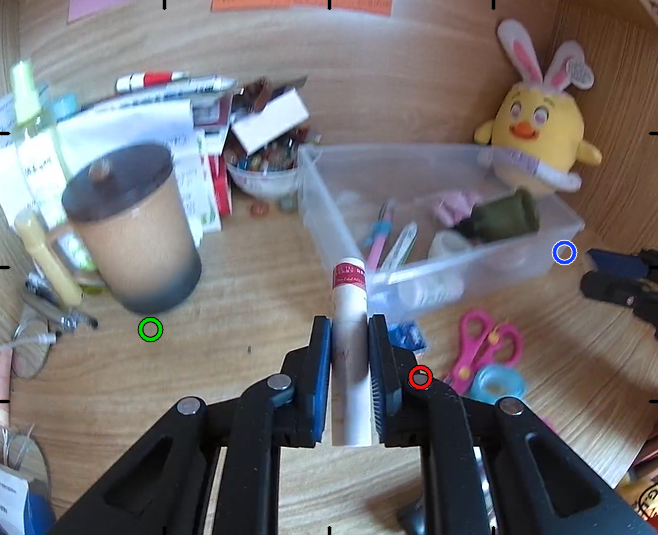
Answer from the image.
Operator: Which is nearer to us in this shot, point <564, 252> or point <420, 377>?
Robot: Point <420, 377>.
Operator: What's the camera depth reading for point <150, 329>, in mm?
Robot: 208 millimeters.
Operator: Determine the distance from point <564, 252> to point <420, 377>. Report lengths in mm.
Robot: 358 millimeters.
